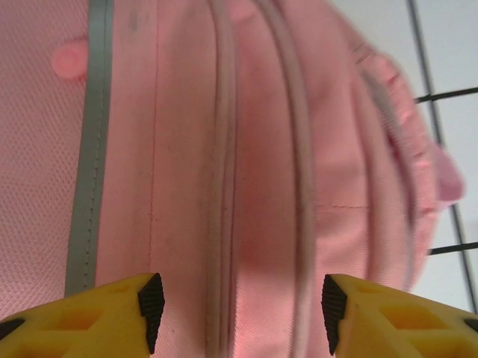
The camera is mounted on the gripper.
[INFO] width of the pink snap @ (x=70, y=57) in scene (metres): 0.015
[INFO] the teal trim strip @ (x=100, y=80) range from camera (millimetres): 118
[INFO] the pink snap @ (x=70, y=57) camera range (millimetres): 121
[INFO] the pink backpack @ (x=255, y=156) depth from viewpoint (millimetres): 113
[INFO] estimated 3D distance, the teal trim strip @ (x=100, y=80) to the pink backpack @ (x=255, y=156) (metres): 0.069
